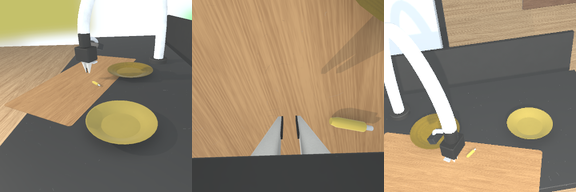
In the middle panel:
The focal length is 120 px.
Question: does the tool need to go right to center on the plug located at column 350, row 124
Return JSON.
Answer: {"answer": true}

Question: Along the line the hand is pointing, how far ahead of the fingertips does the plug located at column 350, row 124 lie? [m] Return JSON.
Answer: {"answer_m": 0.018}

